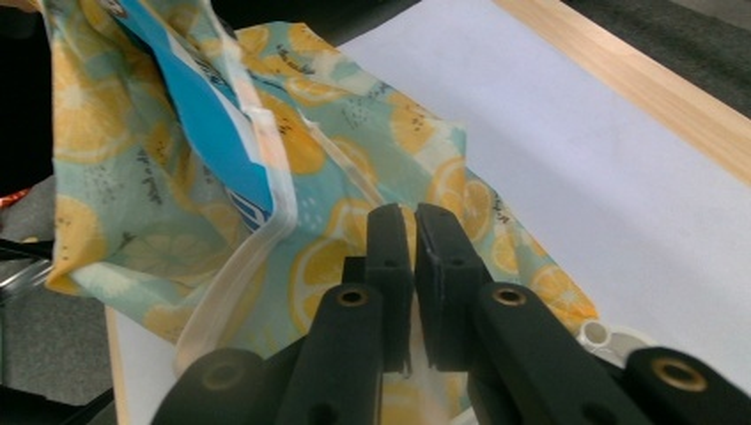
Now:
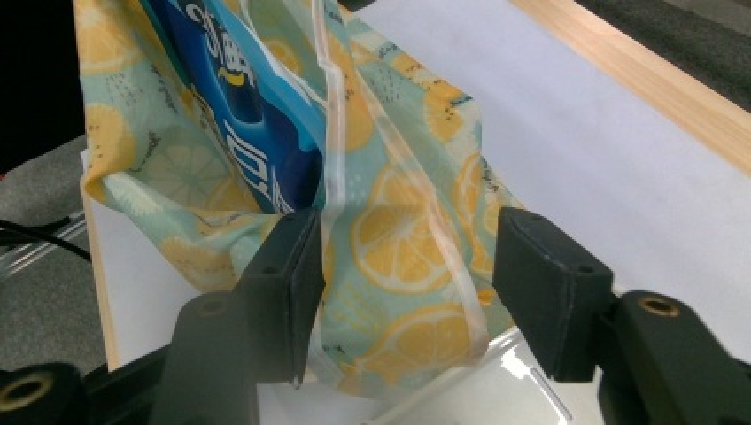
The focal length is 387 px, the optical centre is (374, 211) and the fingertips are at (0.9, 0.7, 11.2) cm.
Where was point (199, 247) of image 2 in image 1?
[182, 308]
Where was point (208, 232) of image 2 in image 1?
[188, 293]
